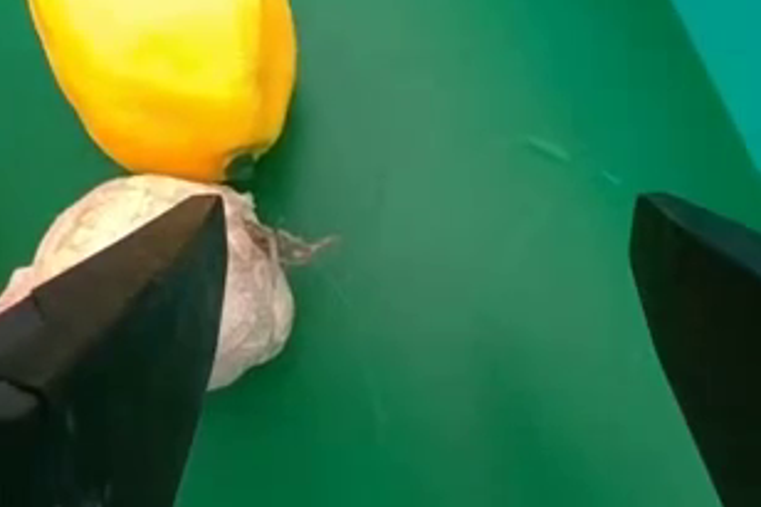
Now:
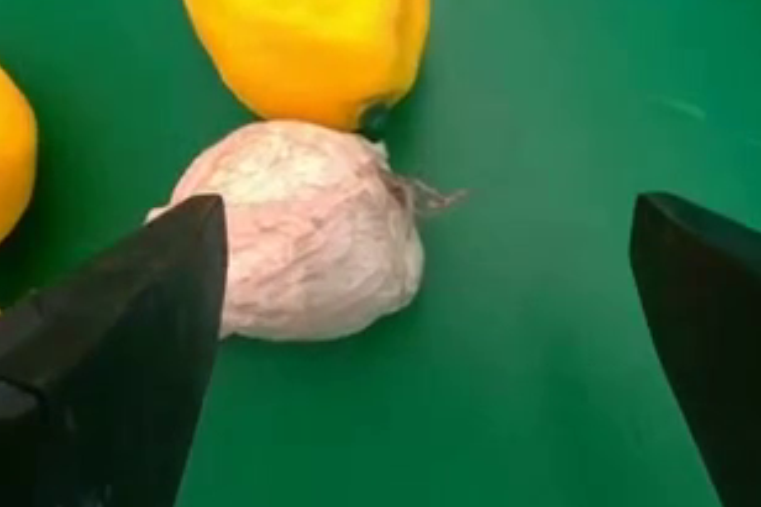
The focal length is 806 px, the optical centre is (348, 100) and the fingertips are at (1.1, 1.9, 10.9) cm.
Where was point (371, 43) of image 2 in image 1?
[234, 98]
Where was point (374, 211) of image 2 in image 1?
[238, 263]
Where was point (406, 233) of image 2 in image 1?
[273, 283]
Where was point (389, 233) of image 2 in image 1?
[254, 284]
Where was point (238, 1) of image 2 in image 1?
[99, 58]
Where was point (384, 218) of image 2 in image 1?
[249, 270]
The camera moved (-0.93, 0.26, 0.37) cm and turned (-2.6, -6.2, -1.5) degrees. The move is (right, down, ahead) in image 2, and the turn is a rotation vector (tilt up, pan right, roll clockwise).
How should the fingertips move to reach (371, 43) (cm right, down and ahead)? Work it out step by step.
Same point in image 1: (234, 98)
Lens distortion: small
With the camera's turn undone = (234, 98) rotated by (2.6, 6.2, 1.5) degrees = (322, 60)
Parallax in x = 322 - 371 = -49 px
Pixels from centre = 322 - 348 = -26 px
Depth = (focal length * move right - pixels from centre * move ahead) / parallax = (806 * (-0.93) - (-26) * 0.37) / (-49) = (-749.58 - (-9.62)) / (-49) = -739.96 / (-49) = 15.1 cm
Right of the camera = (x - centre x) * depth / focal length = (371 - 348) * 15.1 / 806 = 0.4 cm
Down from the camera = (y - centre y) * depth / focal length = (43 - 100) * 15.1 / 806 = -1.1 cm
Offset = (right, down, depth) - fingertips = (0.4, -1.1, 15.1) - (1.1, 1.9, 10.9) = (-0.7, -3.0, 4.2) cm
Would closing now pinch that exact spot? no
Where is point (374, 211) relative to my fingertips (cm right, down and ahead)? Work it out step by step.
Same point in image 1: (238, 263)
Lens distortion: small
With the camera's turn undone = (238, 263) rotated by (2.6, 6.2, 1.5) degrees = (323, 222)
Parallax in x = 323 - 374 = -51 px
Pixels from centre = 323 - 348 = -25 px
Depth = (focal length * move right - pixels from centre * move ahead) / parallax = (806 * (-0.93) - (-25) * 0.37) / (-51) = (-749.58 - (-9.25)) / (-51) = -740.33 / (-51) = 14.5 cm
Right of the camera = (x - centre x) * depth / focal length = (374 - 348) * 14.5 / 806 = 0.5 cm
Down from the camera = (y - centre y) * depth / focal length = (211 - 100) * 14.5 / 806 = 2.0 cm
Offset = (right, down, depth) - fingertips = (0.5, 2.0, 14.5) - (1.1, 1.9, 10.9) = (-0.6, 0.1, 3.6) cm
Would closing now pinch that exact spot? no
